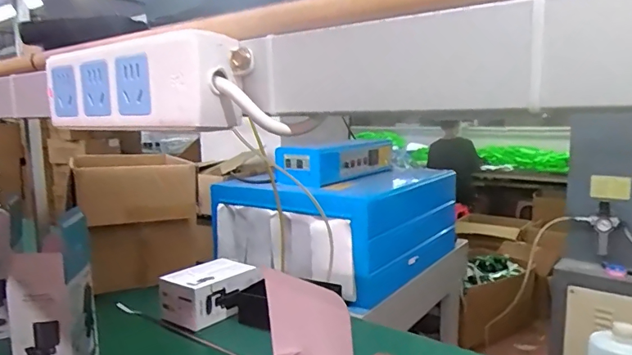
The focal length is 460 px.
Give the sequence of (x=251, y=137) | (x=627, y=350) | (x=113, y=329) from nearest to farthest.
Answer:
1. (x=627, y=350)
2. (x=113, y=329)
3. (x=251, y=137)

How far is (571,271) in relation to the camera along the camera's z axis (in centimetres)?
183.5

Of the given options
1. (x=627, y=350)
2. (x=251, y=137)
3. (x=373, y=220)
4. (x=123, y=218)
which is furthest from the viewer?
(x=251, y=137)

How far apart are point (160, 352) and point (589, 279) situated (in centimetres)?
160.2

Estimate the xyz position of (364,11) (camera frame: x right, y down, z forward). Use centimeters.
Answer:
(2.2, -7.6, 21.4)

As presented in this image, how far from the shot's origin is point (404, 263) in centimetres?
185.6

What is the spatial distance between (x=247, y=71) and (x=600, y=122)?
1.936 meters

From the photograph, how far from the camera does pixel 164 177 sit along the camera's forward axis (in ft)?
4.740

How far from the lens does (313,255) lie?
1.780 meters

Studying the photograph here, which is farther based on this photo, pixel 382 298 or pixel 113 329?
pixel 382 298

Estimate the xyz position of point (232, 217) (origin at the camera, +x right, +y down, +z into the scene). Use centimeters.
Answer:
(-33.3, 15.9, 185.9)

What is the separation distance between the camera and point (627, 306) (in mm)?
1710

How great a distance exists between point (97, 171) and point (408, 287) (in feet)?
4.099

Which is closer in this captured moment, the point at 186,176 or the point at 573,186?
the point at 186,176

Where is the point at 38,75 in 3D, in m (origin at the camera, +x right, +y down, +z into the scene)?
(-0.243, -0.089, 0.407)

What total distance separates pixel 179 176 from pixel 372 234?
68.8cm

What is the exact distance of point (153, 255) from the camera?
63.67 inches

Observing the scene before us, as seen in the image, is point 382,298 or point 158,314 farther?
point 382,298

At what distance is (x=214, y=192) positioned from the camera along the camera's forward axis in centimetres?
195.9

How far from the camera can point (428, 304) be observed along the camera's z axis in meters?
2.036

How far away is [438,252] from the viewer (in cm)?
216.0

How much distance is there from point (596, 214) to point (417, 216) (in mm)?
682

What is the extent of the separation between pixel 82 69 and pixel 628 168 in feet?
6.521
